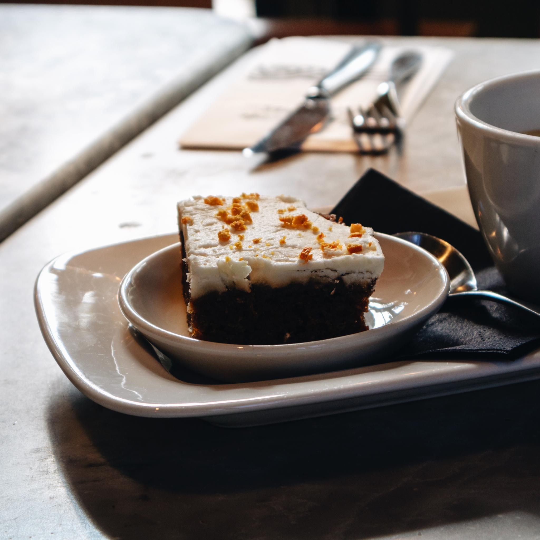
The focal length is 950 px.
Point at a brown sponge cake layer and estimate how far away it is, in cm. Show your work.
Location: (279, 313)
Opposite edges: (189, 320), (367, 305)
Span in pixels = √((367 − 189)² + (320 − 305)²) = 179 px
Actual span ≈ 6.7 cm
Depth = focal length × actual span / span in pixels = 950 × 6.7 / 179 = 35.6 cm
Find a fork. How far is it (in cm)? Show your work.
Location: (384, 109)
Opposite edges: (363, 153), (412, 51)
Span in pixels = √((412 − 363)² + (153 − 51)²) = 113 px
Actual span ≈ 7.9 cm
Depth = focal length × actual span / span in pixels = 950 × 7.9 / 113 = 66.4 cm
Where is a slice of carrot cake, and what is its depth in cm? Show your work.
Location: (273, 271)
Opposite edges: (182, 256), (374, 285)
Span in pixels = √((374 − 182)² + (285 − 256)²) = 194 px
Actual span ≈ 7.3 cm
Depth = focal length × actual span / span in pixels = 950 × 7.3 / 194 = 35.7 cm
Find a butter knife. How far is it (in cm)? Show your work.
Location: (318, 101)
Opposite edges: (244, 154), (377, 42)
Span in pixels = √((377 − 244)² + (154 − 42)²) = 174 px
Actual span ≈ 12.8 cm
Depth = focal length × actual span / span in pixels = 950 × 12.8 / 174 = 69.9 cm
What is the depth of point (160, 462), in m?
0.33
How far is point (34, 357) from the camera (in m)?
0.40
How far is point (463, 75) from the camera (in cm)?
81.3
